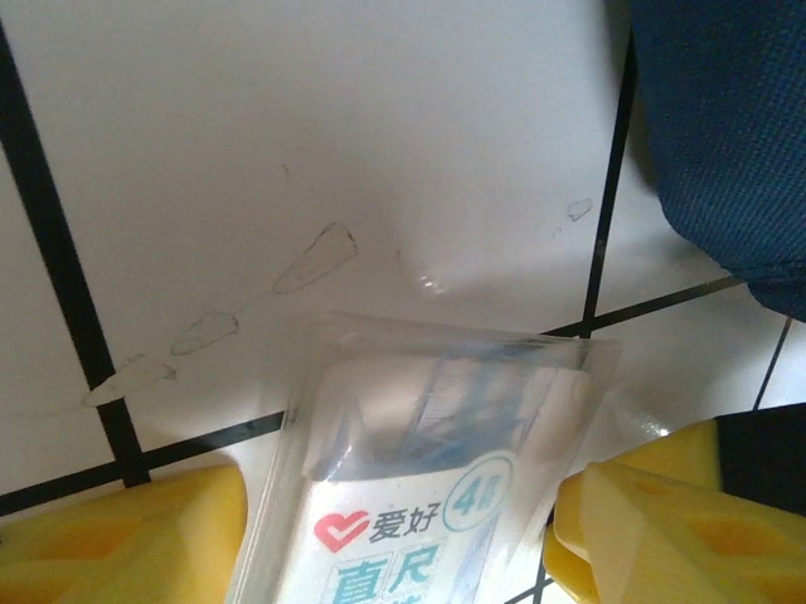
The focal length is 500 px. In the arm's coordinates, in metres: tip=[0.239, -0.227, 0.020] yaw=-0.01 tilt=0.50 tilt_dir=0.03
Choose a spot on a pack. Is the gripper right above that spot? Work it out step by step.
Pack: at (441, 478)
Spot straight below the gripper: (398, 473)
Error right in the image ~ 0.011 m
Error up in the image ~ -0.007 m
Image right, in the arm's axes = (cos(yaw), sin(yaw)) = (cos(-0.01), sin(-0.01)) = (1.000, -0.010)
Image up, in the arm's axes = (-sin(yaw), cos(yaw)) = (0.010, 1.000)
Move = error right * image right + error up * image up = 0.011 * (1.000, -0.010) + (-0.007) * (0.010, 1.000) = (0.011, -0.007) m
Target = tip + move = (0.239, -0.227) + (0.011, -0.007) = (0.250, -0.234) m
Distance to move = sqrt(0.011**2 + (-0.007)**2) = 0.013 m
Lined up (within 0.02 m)? 0.013 < 0.02, so yes
